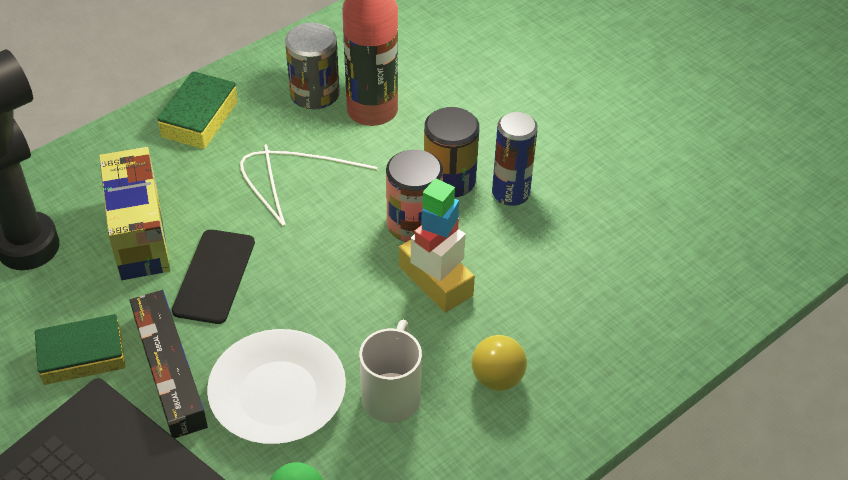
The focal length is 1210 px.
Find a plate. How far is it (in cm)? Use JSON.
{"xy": [276, 386], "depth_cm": 147.0}
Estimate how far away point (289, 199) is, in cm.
167.8
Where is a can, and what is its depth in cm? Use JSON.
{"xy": [312, 65], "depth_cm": 172.8}
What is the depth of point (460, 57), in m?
1.880
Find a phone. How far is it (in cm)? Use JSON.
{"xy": [213, 276], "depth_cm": 157.6}
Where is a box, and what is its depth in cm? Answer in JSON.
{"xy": [133, 213], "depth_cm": 153.6}
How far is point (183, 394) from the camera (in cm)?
142.0
